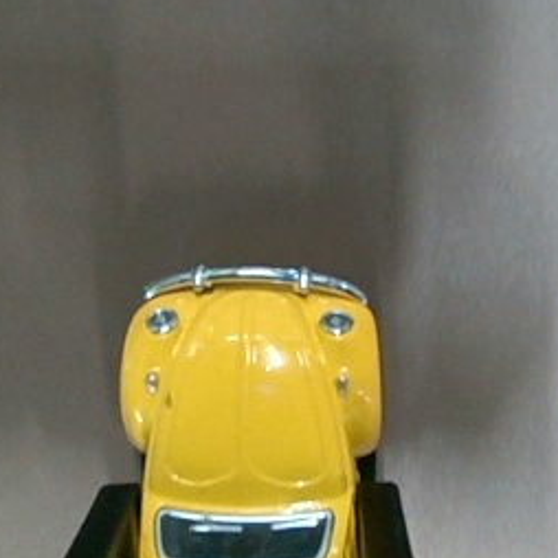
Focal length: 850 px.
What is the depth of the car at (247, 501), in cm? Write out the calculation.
Real span ≈ 3.3 cm
Edge pixels: (141, 501), (354, 501)
Span in the image = 354 - 141 = 213 px
Distance = focal length * real span / span in the image = 850 * 3.3 / 213 = 13.2 cm
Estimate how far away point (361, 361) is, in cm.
13.8
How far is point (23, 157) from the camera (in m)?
0.162
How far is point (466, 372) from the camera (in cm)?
16.4
